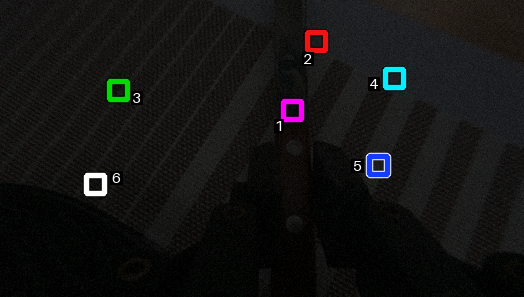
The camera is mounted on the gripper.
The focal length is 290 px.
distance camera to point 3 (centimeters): 14.5
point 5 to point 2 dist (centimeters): 7.1
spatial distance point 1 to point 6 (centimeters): 9.6
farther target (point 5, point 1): point 5
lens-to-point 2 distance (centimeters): 15.0
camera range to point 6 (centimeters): 13.2
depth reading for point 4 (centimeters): 14.4
